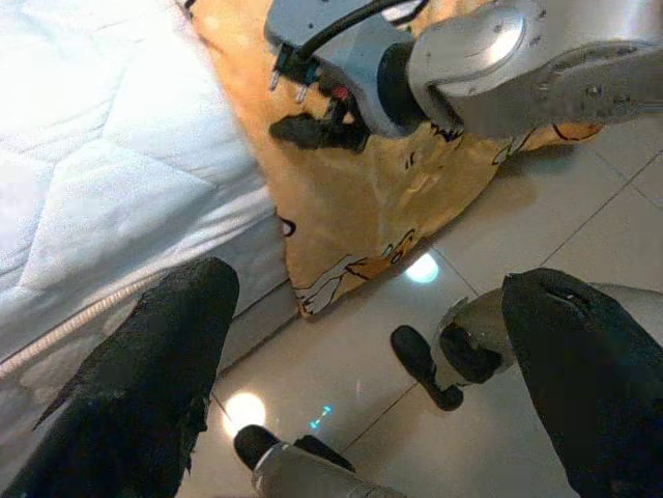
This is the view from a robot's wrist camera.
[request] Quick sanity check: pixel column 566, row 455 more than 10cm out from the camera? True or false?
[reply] False.
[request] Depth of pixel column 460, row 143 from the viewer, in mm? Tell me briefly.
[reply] In camera coordinates, pixel column 460, row 143 has a depth of 542mm.
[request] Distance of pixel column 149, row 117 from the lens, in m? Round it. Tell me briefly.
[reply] From where the picture was taken, pixel column 149, row 117 is about 0.30m away.
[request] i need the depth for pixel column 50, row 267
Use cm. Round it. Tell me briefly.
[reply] From the viewpoint of this photo, pixel column 50, row 267 is 28cm away.
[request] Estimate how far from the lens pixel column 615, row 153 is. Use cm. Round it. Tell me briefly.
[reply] Along the camera's viewing axis, pixel column 615, row 153 is 103cm out.
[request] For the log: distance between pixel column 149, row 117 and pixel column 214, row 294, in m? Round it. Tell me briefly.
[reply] The direct distance between pixel column 149, row 117 and pixel column 214, row 294 works out to 0.26m.
